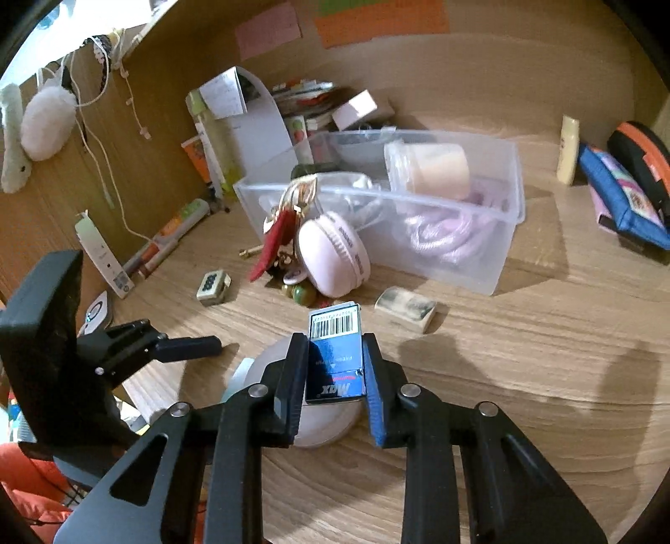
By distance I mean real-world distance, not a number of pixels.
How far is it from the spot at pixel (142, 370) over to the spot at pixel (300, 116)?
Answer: Approx. 385 mm
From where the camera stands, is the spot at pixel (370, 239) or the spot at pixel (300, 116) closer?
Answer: The spot at pixel (370, 239)
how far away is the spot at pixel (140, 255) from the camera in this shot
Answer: Approx. 365 mm
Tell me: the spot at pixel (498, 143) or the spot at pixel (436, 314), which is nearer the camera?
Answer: The spot at pixel (436, 314)
